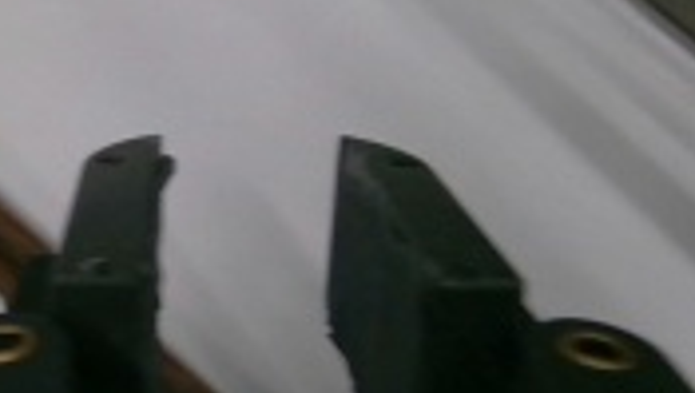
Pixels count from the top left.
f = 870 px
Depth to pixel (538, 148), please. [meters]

About 0.16m.

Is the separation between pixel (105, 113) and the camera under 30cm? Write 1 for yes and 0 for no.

1

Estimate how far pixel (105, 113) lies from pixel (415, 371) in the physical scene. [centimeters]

That's roughly 10cm.

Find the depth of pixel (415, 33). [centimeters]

Somewhere near 17cm.

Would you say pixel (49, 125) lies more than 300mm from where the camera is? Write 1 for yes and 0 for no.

0

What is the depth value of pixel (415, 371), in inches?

I'd estimate 3in.

